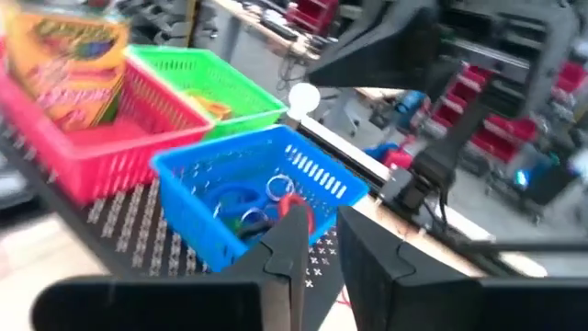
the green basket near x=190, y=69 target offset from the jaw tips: Left by 15 cm, up by 4 cm and forward by 31 cm
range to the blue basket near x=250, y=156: 28 cm
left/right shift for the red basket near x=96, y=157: Left by 13 cm
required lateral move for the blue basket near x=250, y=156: Left
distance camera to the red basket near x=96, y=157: 18 cm
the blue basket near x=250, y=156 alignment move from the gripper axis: Left by 5 cm and down by 3 cm
